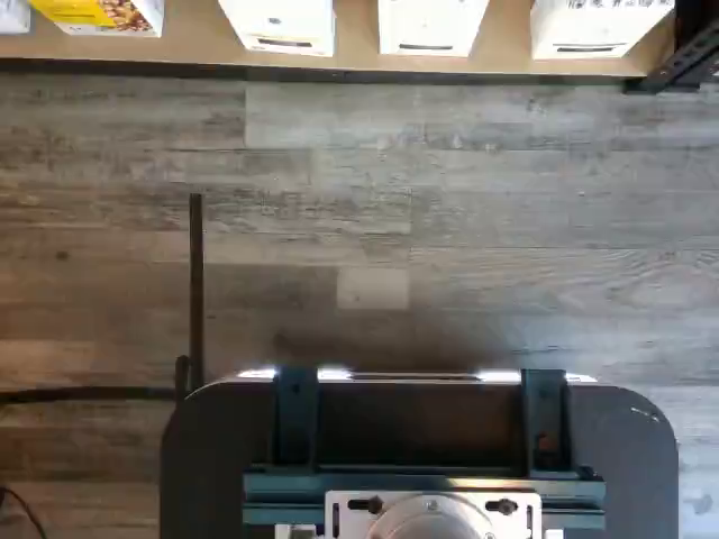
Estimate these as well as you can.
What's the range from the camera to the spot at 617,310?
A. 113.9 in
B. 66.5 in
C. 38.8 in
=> C
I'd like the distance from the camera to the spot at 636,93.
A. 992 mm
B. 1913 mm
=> A
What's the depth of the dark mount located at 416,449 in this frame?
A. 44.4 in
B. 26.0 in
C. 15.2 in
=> B
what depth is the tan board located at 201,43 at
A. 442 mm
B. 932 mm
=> B
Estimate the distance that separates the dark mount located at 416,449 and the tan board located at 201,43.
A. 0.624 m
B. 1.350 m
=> A
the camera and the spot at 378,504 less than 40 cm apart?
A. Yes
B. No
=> B
